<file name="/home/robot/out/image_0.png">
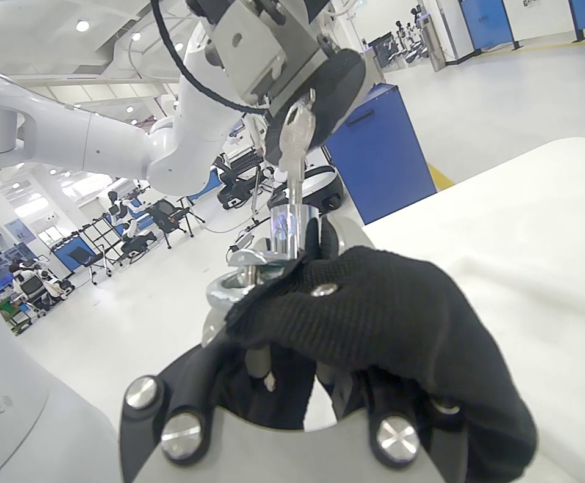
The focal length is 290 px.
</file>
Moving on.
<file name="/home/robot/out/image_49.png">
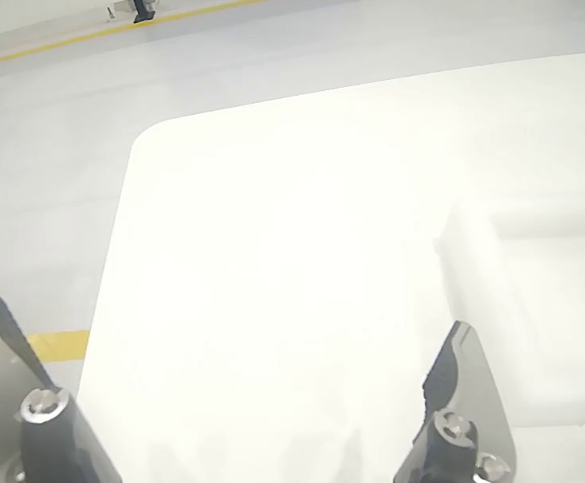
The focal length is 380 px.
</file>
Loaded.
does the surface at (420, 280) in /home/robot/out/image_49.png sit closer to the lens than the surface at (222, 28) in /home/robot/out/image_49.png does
yes
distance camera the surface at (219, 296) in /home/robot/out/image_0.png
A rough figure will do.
about 0.1 m
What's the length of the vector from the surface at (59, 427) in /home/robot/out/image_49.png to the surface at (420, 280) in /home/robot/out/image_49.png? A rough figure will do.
about 0.3 m
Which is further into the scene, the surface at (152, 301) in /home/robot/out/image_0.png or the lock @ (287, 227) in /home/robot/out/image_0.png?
the surface at (152, 301) in /home/robot/out/image_0.png
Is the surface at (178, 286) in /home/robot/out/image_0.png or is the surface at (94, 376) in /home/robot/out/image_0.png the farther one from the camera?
the surface at (178, 286) in /home/robot/out/image_0.png
